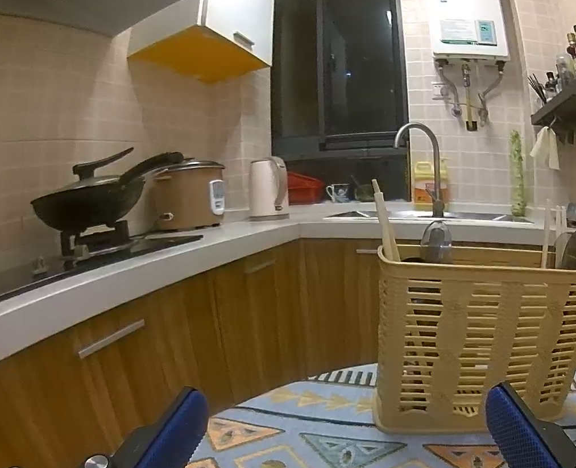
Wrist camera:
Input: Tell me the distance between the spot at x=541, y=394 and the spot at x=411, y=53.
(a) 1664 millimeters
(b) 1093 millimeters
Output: a
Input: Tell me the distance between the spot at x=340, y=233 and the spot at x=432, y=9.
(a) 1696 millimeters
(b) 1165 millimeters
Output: b
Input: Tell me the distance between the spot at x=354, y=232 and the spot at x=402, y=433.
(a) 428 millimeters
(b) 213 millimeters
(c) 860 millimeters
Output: c
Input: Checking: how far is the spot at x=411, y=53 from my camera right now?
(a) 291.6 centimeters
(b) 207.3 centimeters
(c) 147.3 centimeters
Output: c
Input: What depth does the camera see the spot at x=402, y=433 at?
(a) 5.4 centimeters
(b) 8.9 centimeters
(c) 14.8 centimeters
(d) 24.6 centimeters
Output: d
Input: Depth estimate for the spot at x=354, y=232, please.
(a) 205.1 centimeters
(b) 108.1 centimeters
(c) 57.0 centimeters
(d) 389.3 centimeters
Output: b
